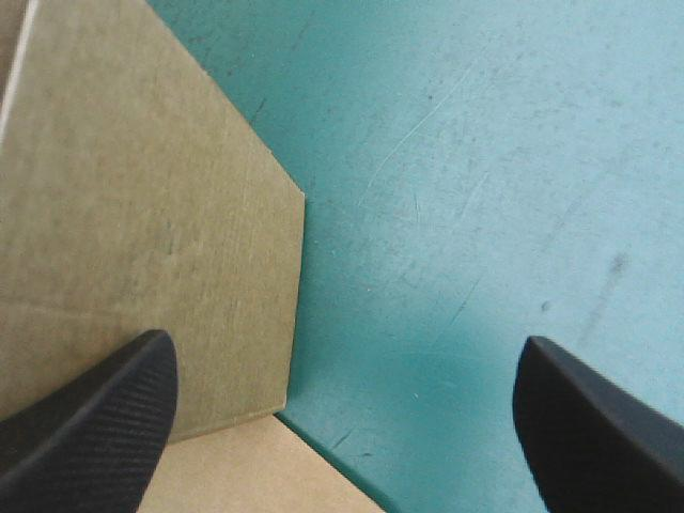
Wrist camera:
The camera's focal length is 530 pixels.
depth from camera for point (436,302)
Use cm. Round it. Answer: 25cm
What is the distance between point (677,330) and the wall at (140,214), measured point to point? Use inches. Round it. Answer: 9in
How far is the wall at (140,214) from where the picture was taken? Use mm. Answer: 119mm
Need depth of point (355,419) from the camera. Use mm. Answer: 252mm
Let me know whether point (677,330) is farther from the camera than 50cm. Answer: nope
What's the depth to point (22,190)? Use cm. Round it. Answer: 9cm
